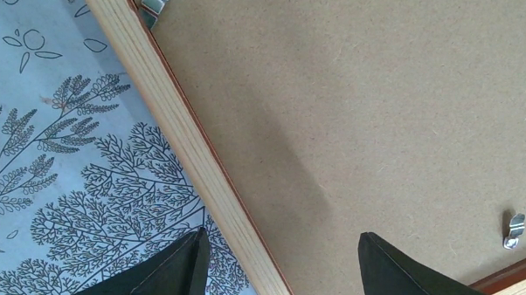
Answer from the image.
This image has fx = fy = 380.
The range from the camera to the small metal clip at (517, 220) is 194 mm.
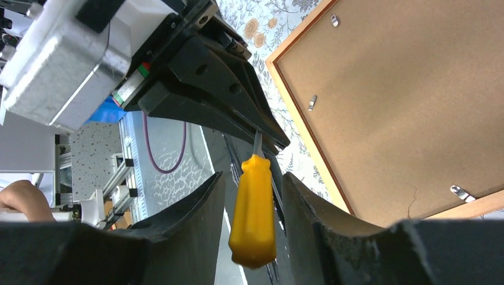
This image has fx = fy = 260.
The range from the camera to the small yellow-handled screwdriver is 91 mm.
